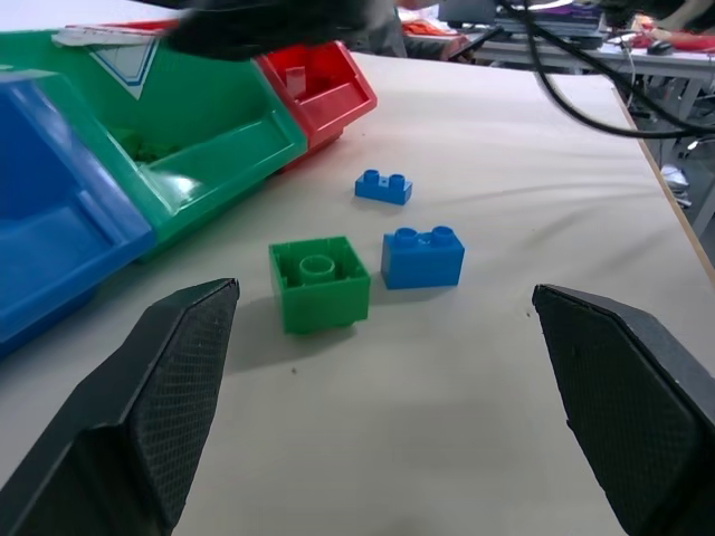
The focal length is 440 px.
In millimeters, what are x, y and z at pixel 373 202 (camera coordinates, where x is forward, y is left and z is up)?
(261, -10, 40)

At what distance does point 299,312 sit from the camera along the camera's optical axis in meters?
0.153

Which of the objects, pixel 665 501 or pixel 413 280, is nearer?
pixel 665 501

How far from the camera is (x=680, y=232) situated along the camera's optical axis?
240 millimetres

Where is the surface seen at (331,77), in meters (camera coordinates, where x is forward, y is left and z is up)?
(0.335, 0.019, 0.147)

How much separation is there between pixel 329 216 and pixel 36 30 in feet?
0.678

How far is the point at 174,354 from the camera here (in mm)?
67

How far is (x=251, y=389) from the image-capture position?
13.9 cm

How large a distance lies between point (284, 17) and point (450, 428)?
162mm

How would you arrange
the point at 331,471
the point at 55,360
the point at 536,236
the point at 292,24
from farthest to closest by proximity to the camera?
the point at 536,236 > the point at 292,24 > the point at 55,360 > the point at 331,471

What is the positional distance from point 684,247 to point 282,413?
222 millimetres

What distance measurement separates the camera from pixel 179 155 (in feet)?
0.601

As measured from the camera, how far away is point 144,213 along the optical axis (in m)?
0.159

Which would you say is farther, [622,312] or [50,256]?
[50,256]

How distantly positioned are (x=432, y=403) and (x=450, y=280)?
0.068 meters

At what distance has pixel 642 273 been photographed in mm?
205

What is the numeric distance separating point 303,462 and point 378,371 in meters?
0.041

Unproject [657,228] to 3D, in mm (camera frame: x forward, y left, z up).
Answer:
(243, -169, 23)

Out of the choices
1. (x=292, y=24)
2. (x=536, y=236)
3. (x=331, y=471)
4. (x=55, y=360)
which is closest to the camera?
(x=331, y=471)

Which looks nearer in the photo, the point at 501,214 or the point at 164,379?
the point at 164,379

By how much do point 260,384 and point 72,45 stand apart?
253 millimetres

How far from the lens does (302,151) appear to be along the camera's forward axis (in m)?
0.254

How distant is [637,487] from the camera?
66mm
